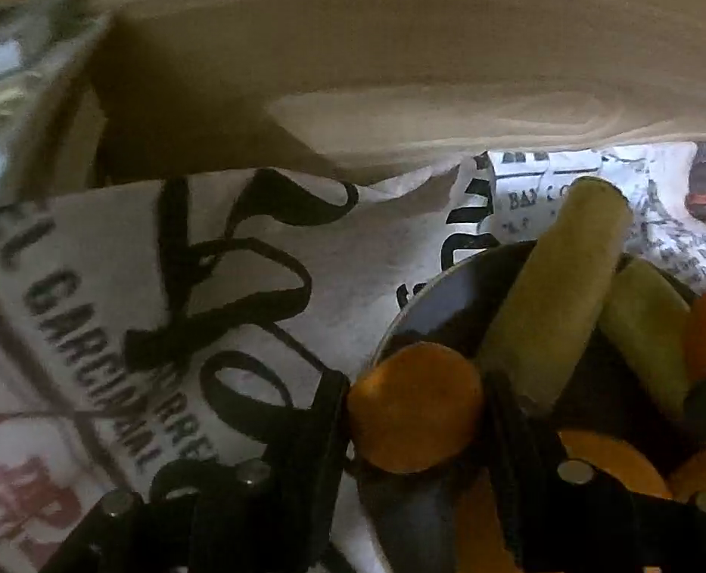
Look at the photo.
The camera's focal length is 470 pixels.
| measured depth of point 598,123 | 23 centimeters. |
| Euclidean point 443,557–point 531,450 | 7 centimeters. |
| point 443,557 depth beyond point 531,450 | 5 centimeters. |
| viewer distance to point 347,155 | 22 centimeters. |
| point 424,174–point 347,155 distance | 6 centimeters. |
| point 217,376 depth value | 17 centimeters. |
